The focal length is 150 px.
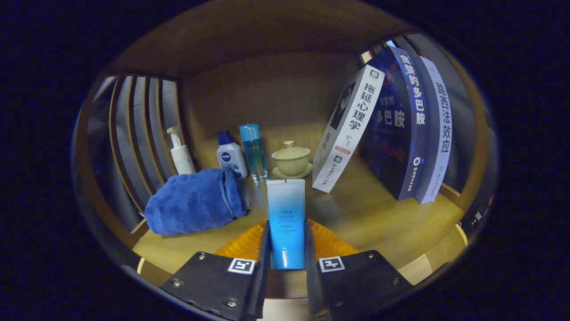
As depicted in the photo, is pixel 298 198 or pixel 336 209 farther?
pixel 336 209

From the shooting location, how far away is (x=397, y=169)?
0.192 meters

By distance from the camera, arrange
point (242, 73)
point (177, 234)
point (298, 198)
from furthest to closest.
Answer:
1. point (242, 73)
2. point (177, 234)
3. point (298, 198)

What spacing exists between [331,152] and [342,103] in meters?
0.138

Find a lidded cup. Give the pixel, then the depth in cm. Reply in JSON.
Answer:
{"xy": [291, 158], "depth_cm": 28.5}

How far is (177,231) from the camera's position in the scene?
14.9cm

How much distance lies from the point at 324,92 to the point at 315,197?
12.30 inches

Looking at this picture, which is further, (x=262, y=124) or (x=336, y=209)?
(x=262, y=124)

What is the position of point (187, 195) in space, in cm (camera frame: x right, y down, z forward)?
(-14.4, 4.8, 16.9)

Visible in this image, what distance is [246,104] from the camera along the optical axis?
1.137 ft

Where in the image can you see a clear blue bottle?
(254, 151)

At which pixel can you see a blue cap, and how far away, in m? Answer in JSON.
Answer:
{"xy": [224, 138], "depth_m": 0.322}

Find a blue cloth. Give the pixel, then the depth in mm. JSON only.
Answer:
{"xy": [193, 203], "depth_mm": 164}

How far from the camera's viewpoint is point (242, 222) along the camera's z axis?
202 mm

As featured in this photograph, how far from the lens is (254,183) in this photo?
337 mm

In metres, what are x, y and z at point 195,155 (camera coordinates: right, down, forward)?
(-0.294, -0.040, 0.393)

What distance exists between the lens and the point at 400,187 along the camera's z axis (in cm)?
18.2

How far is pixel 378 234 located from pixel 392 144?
0.546 ft

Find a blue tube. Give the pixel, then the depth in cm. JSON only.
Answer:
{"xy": [286, 223], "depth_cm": 12.2}

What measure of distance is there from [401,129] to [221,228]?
32.4 cm

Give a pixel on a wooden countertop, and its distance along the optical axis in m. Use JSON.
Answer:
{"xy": [369, 214], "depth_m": 0.179}

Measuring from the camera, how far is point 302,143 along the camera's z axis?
400 millimetres

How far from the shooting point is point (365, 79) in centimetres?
16.0
